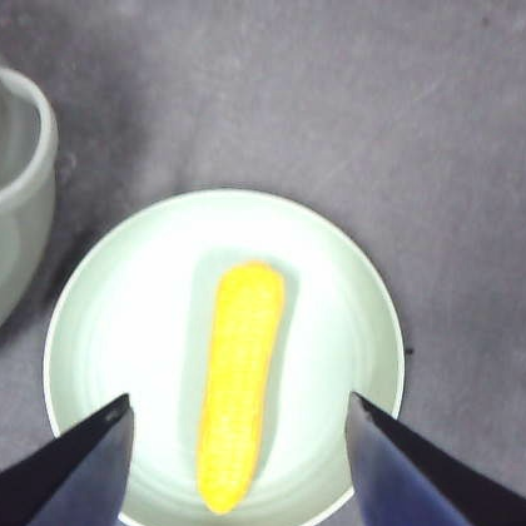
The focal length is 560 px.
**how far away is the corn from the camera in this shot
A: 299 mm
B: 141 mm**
A

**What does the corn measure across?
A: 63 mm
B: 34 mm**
B

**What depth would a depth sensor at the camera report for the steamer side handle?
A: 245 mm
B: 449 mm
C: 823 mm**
A

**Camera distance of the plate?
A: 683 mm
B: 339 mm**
B

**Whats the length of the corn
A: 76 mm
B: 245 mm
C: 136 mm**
C

